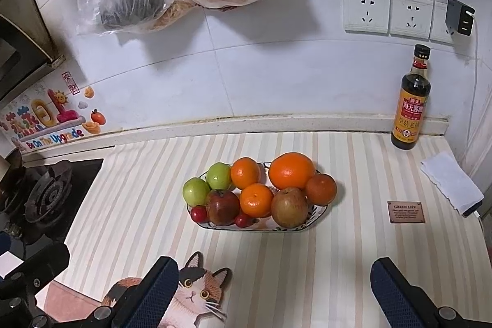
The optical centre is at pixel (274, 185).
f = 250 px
1. position of the dark apple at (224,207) wrt camera, x forward, y left, z up, units centimetres?
(43.0, 8.4, -3.3)
